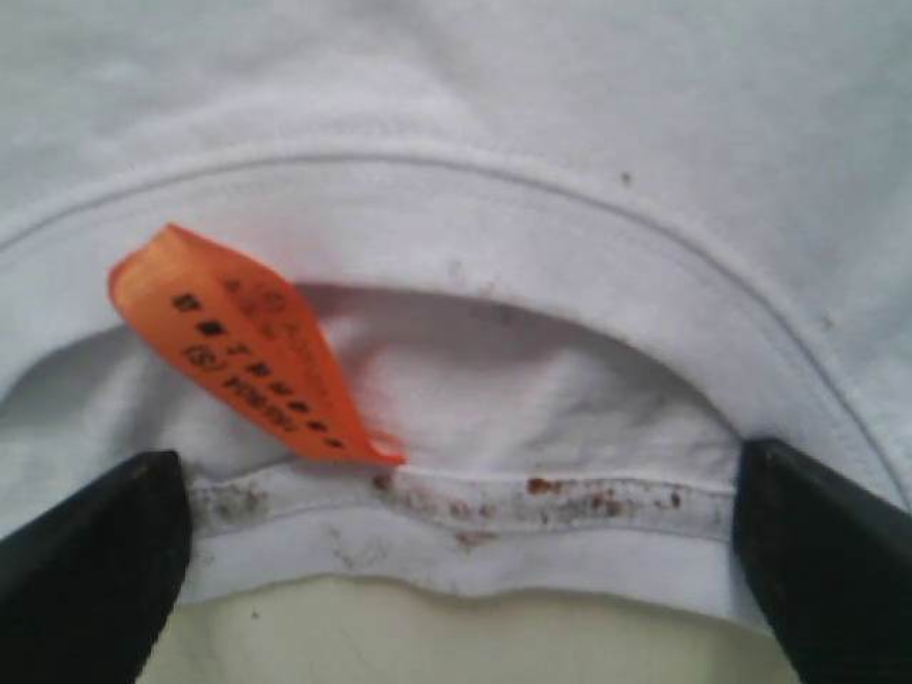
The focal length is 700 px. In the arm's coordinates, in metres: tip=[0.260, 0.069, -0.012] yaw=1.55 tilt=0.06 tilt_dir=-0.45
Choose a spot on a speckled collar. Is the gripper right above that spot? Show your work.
Speckled collar: pixel (470, 499)
Where the gripper would land: (463, 497)
Gap right in the image ≈ 0.001 m
Gap up in the image ≈ 0.000 m
Image right, in the arm's axes = (cos(yaw), sin(yaw)) = (cos(1.55), sin(1.55)) = (0.021, 1.000)
Image up, in the arm's axes = (-sin(yaw), cos(yaw)) = (-1.000, 0.021)
Move = gap right × image right + gap up × image up = 0.001 × (0.021, 1.000) + 0.000 × (-1.000, 0.021) = (0.000, 0.001) m
New position = tip + move = (0.260, 0.069) + (0.000, 0.001) = (0.260, 0.070) m
Distance to move = √(0.000² + 0.001²) = 0.001 m
Lined up (within 0.02 m)? 0.001 < 0.02, so yes
